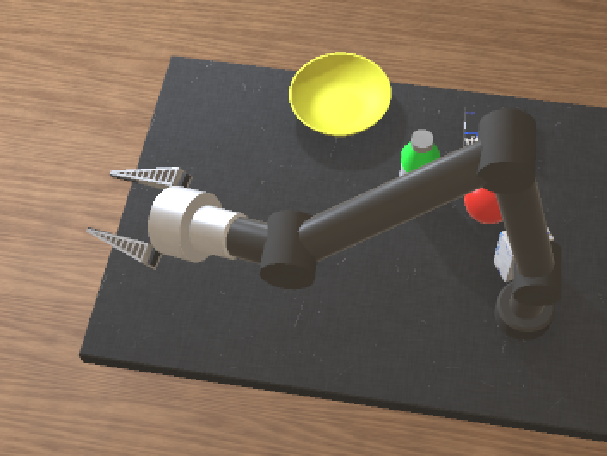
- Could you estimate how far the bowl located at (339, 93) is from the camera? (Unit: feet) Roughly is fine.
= 5
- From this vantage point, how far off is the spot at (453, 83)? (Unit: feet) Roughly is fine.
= 8
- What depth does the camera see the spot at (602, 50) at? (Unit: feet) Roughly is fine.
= 8
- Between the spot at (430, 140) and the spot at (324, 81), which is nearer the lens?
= spot at (430, 140)
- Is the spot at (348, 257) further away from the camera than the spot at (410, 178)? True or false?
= True.
